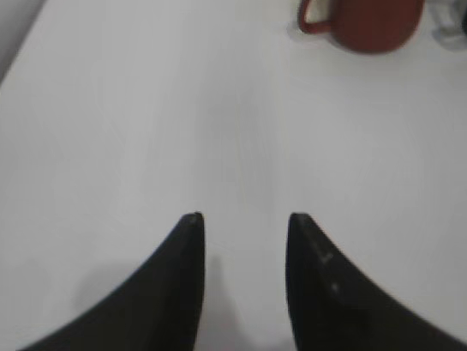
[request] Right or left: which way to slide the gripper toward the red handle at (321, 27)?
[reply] That's right.
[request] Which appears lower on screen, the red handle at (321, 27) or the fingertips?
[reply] In the photo, the fingertips appear lower than the red handle at (321, 27).
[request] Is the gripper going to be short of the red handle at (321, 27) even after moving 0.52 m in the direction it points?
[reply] no
